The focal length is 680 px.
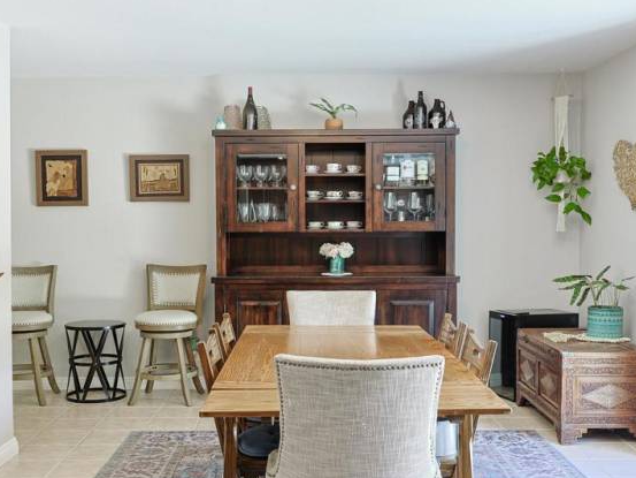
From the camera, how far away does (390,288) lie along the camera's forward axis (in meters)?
4.88

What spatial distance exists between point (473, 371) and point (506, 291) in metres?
2.91

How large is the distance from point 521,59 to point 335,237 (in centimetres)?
187

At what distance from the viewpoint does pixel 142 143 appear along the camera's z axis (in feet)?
17.4

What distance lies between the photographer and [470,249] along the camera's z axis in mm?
5377

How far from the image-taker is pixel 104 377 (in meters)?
4.97

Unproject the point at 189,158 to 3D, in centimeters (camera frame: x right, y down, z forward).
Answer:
(-101, -63, 529)

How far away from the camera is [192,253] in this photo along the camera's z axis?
5.32 m

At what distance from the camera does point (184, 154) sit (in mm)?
5293

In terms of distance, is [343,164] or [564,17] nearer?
[564,17]

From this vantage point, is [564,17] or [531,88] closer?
[564,17]

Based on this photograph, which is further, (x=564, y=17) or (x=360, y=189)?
(x=360, y=189)

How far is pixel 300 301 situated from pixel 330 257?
1.30 m

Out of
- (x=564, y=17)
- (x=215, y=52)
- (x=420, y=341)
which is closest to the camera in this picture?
(x=420, y=341)

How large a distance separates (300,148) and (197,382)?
6.15 feet

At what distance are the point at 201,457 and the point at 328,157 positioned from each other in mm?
2483

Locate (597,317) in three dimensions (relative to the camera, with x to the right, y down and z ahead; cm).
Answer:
(175, 49, 433)

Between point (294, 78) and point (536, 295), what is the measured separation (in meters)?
2.54

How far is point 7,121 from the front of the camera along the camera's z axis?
147 inches

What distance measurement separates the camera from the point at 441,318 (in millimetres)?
4907

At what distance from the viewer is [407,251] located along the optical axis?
5339 millimetres

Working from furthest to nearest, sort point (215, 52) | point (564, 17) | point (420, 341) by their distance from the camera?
point (215, 52), point (564, 17), point (420, 341)

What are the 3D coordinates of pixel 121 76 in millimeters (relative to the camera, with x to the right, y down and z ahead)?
(-1523, -1255, 5240)
